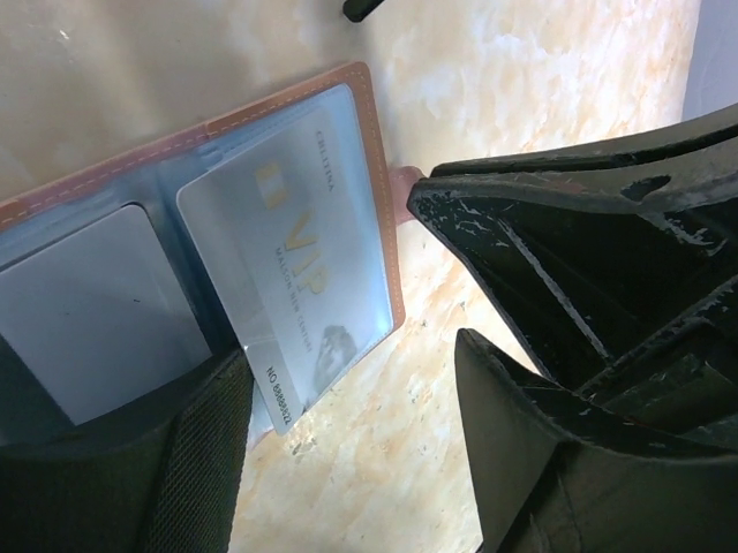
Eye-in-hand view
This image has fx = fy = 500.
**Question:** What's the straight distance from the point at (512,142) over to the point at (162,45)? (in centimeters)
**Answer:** 16.8cm

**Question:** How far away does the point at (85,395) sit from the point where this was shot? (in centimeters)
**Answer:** 11.2cm

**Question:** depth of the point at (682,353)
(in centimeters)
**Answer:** 10.0cm

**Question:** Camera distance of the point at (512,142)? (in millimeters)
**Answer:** 234mm

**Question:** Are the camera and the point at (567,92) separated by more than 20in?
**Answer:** no

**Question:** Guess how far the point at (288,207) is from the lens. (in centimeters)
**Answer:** 13.8cm

